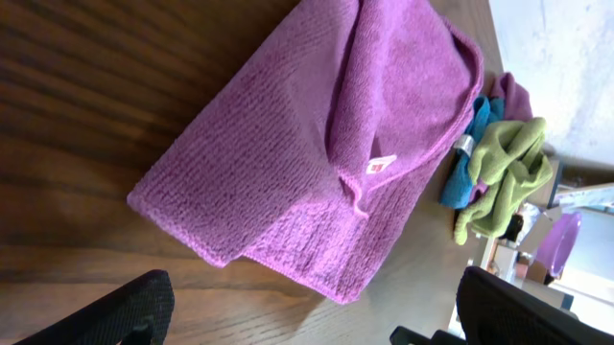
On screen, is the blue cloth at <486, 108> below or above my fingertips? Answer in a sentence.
In the photo, the blue cloth at <486, 108> is above the fingertips.
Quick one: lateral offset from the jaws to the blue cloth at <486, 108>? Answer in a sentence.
For the fingers to line up with the blue cloth at <486, 108>, the hand should shift 24.2 centimeters to the right.
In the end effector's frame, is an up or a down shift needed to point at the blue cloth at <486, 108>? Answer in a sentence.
In gripper coordinates, pointing straight at the blue cloth at <486, 108> requires the gripper to move down.
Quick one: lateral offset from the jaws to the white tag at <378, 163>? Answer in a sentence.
For the fingers to line up with the white tag at <378, 163>, the hand should shift 4.3 centimeters to the right.
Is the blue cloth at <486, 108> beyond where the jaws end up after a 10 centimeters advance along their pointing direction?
yes
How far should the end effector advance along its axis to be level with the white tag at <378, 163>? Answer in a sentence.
For the fingertips to be even with the white tag at <378, 163>, the arm must advance 10.7 centimeters.
